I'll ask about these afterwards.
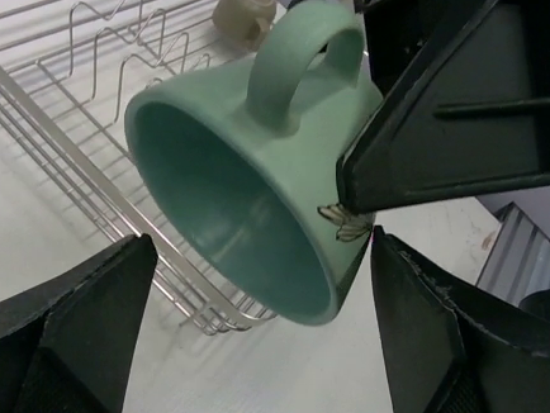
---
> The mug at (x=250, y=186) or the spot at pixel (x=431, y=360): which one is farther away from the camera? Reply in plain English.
The mug at (x=250, y=186) is the farther one.
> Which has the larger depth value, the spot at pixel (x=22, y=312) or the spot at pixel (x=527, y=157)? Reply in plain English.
Farther: the spot at pixel (x=527, y=157)
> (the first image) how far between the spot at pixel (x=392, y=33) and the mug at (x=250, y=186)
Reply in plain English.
Estimated: 4 in.
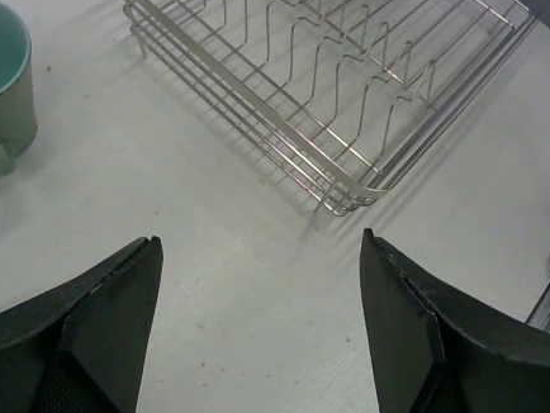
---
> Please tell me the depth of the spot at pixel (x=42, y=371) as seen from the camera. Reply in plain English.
3 in from the camera.
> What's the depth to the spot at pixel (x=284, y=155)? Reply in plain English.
I'd say 19 in.
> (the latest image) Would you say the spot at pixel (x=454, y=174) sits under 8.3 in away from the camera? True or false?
false
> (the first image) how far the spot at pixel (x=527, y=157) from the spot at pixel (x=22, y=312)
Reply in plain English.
Estimated: 5 in.
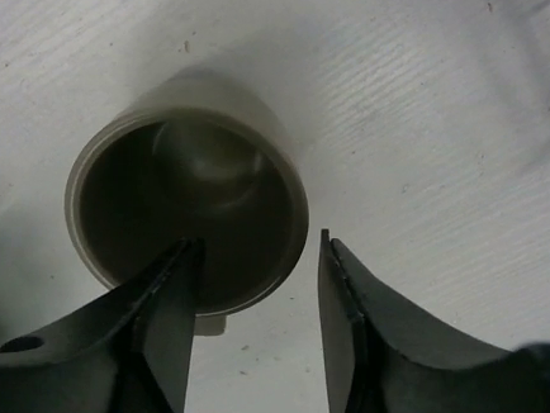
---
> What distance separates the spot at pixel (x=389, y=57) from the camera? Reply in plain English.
Estimated at 7 in.
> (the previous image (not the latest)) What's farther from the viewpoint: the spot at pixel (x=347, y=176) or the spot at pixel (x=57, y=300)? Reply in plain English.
The spot at pixel (x=347, y=176) is farther.
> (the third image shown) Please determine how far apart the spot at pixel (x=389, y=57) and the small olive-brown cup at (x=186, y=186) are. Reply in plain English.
3 in
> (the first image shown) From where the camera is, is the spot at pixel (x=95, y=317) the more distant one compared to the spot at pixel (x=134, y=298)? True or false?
false
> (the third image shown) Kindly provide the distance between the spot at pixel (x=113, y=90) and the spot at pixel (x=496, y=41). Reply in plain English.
About 5 in, straight-line.
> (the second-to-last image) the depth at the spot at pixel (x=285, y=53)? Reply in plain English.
It's about 21 in away.
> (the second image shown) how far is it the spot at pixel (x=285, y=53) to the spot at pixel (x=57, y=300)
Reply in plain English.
It's about 19 in.
